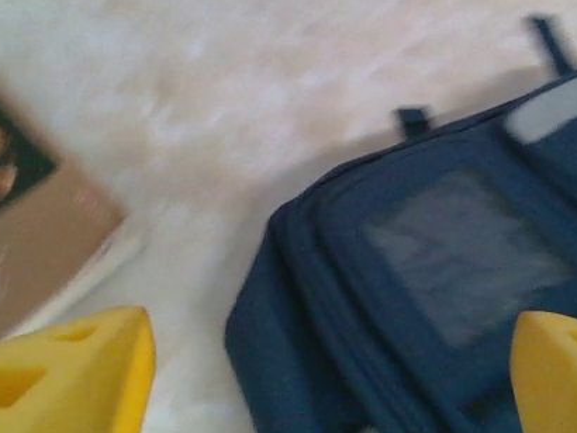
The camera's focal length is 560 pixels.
Would swinging the camera left bring the navy student bag at x=521, y=259 closer to the middle of the image? Answer: no
Pushing the navy student bag at x=521, y=259 from its right side in the image, would it travel toward the middle or the edge of the photo? Answer: the middle
